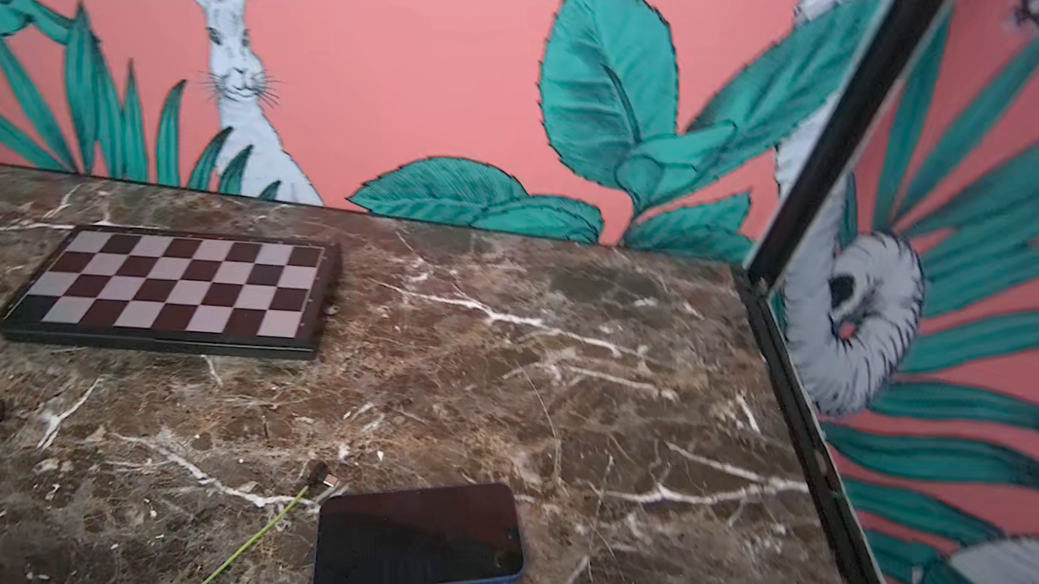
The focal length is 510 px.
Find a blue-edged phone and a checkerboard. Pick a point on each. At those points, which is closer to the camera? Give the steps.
Blue-edged phone: pixel (410, 539), depth ≈ 36.5 cm
Checkerboard: pixel (139, 289), depth ≈ 48.2 cm
Depths: 36.5 < 48.2
Closer: blue-edged phone
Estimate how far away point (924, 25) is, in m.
0.464
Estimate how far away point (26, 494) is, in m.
0.375
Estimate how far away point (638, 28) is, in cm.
52.0
